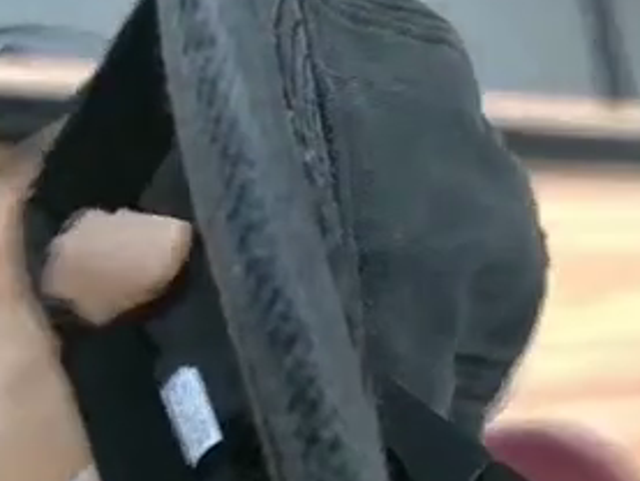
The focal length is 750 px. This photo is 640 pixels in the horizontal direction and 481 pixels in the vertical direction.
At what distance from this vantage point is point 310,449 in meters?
0.07

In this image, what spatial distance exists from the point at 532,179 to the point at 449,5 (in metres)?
1.32

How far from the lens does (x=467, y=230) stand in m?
0.15

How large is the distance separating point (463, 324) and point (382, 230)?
1.17 inches

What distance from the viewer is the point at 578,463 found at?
1.171ft

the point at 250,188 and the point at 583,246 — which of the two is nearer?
the point at 250,188

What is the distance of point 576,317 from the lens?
42.0 cm

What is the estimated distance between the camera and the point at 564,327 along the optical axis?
0.41 m

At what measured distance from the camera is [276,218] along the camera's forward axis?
76 mm

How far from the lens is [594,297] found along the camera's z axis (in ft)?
1.41

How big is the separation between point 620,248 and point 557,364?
0.09 meters

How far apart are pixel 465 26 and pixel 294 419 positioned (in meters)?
1.69

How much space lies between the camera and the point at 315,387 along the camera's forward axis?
0.07 meters

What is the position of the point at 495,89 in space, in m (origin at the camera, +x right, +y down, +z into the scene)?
(0.372, -0.322, 1.645)

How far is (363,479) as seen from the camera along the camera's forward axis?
6.8 cm

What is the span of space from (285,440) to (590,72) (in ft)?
6.16

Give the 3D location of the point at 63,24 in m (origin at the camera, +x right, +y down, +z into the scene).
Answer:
(-0.435, -0.365, 1.254)

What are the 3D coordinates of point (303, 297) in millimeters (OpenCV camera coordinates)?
(-2, 6, 74)

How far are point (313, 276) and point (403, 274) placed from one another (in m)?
0.06

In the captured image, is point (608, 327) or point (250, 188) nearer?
point (250, 188)
